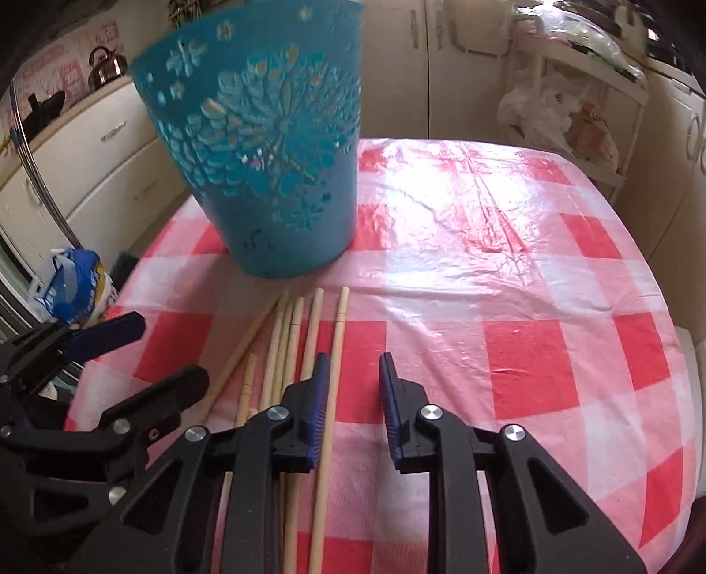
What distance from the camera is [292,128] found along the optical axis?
99mm

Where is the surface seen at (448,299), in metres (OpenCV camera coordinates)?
(0.055, 0.002, 0.154)

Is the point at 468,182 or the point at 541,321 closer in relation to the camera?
the point at 541,321

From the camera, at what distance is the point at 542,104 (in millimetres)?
393

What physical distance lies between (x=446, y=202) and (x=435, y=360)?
13.9cm

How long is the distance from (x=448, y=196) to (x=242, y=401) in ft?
0.711

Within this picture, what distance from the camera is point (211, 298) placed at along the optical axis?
0.563ft

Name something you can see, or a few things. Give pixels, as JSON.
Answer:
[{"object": "kettle", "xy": [105, 66]}]

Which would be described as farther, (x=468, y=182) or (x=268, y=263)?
(x=468, y=182)

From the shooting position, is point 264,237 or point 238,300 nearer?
point 264,237

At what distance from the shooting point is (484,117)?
2.151 feet

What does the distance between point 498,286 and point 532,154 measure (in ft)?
0.809

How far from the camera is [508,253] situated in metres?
0.170

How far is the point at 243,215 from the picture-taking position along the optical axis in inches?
5.11

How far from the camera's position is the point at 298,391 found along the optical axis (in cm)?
9.4

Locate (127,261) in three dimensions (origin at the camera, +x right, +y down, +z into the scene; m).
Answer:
(-0.718, -0.108, 0.630)

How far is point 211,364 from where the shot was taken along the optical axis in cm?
14.1

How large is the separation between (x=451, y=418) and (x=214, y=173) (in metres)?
0.139
